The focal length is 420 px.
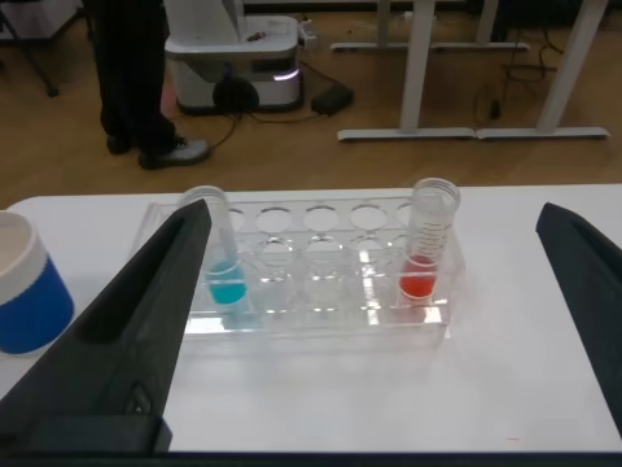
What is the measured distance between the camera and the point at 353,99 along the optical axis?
2.030 meters

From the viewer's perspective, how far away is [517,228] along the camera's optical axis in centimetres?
40.0

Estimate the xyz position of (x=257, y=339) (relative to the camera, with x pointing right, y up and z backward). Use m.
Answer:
(-0.041, -0.082, -0.330)

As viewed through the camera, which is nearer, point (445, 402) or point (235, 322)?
point (445, 402)

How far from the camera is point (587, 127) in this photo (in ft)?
5.681

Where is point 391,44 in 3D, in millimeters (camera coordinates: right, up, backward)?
(485, 1121, -2448)

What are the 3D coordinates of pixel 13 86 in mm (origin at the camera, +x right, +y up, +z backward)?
(-1532, 762, -2261)

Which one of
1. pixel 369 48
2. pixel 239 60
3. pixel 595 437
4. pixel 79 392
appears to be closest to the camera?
pixel 79 392

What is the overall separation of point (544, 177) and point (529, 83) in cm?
81.7

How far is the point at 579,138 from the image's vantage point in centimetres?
174.1

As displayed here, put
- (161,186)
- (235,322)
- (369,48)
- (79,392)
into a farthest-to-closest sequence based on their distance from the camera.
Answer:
(369,48) > (161,186) > (235,322) > (79,392)

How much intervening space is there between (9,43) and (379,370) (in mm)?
3226

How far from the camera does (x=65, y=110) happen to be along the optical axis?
2057mm

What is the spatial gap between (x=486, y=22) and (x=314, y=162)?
1527 mm

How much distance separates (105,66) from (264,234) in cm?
140.9

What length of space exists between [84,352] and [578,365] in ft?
1.103

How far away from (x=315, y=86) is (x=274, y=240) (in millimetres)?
1970

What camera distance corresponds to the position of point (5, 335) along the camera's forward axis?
0.996ft

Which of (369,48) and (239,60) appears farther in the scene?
(369,48)

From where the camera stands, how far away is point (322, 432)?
10.99 inches

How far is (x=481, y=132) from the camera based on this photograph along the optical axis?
1744 mm

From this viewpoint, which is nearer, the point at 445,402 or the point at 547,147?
the point at 445,402

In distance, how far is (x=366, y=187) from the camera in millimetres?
1559
